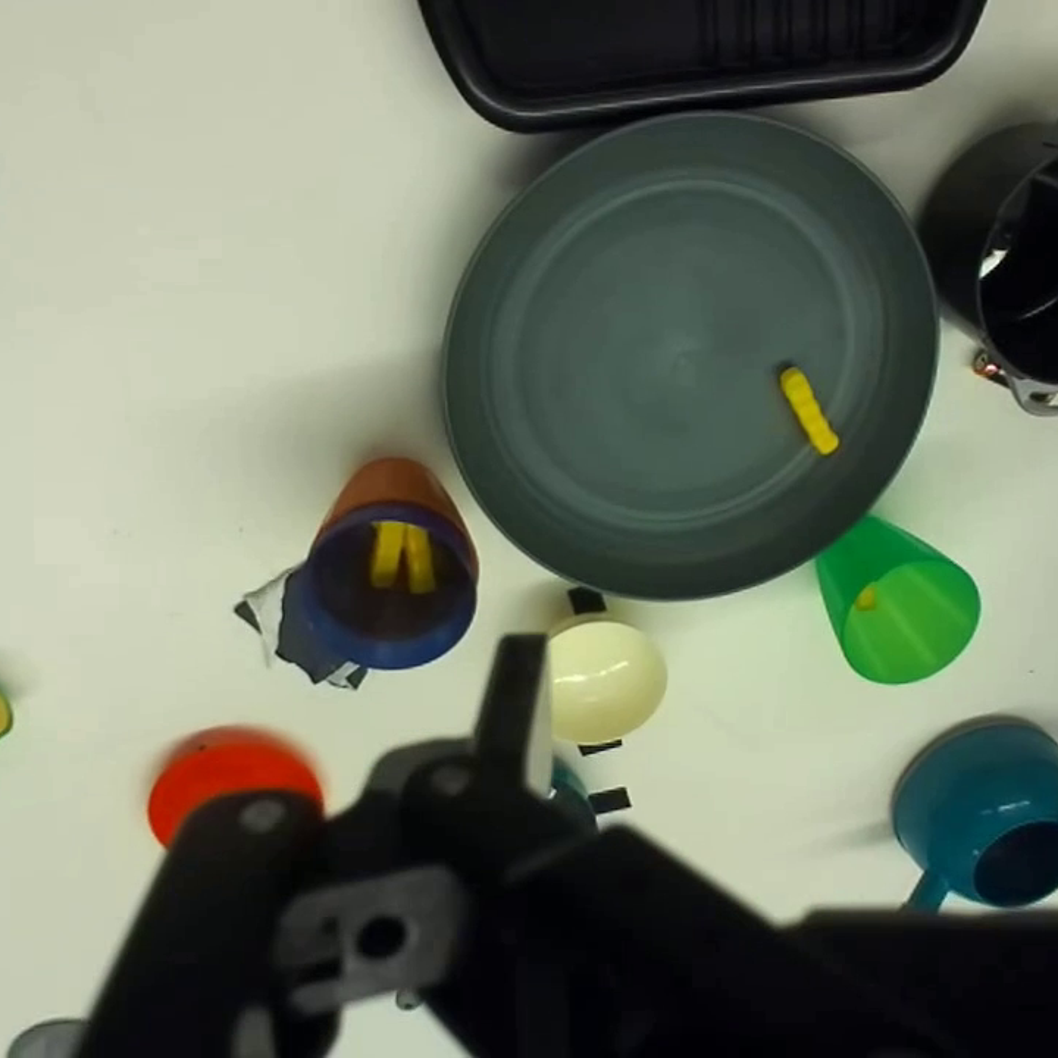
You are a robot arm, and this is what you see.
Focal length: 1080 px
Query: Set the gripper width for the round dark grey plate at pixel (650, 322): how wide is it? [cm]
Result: Somewhere near 24.6 centimetres.
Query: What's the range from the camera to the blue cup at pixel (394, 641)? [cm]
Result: Looks like 49.1 centimetres.
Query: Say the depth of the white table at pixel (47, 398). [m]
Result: Estimated at 0.509 metres.
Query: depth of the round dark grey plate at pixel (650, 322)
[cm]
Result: Estimated at 54.1 centimetres.
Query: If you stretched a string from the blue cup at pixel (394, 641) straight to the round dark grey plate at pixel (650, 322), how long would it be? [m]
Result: I get 0.201 metres.
